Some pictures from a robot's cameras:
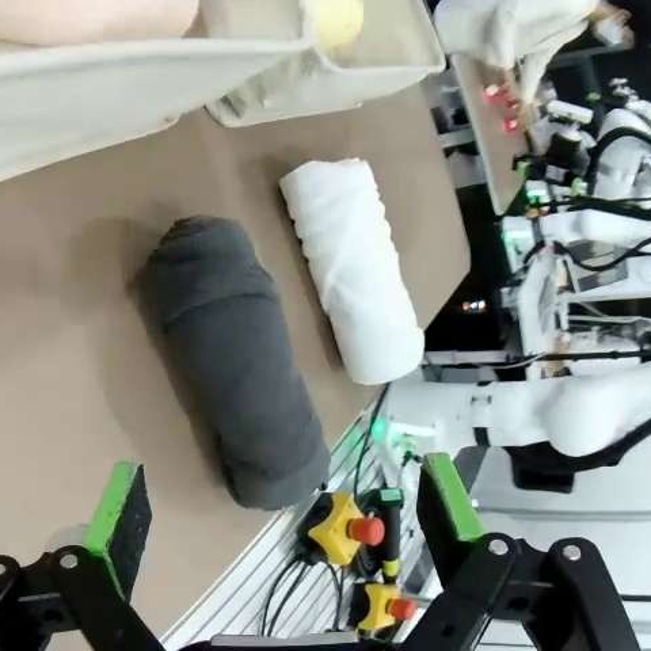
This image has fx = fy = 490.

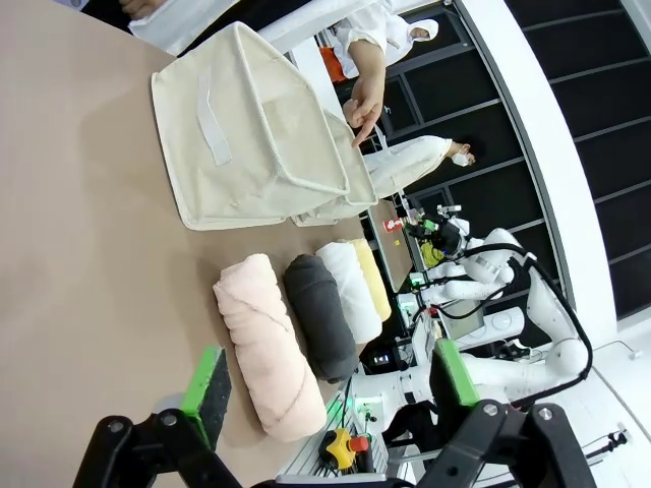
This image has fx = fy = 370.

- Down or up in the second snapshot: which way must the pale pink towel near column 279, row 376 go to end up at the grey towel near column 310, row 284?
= up
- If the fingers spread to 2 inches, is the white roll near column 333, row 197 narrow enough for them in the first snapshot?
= no
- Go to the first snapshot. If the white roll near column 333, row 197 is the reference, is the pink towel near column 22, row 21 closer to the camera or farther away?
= closer
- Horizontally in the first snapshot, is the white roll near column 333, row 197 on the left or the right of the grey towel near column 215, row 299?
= right
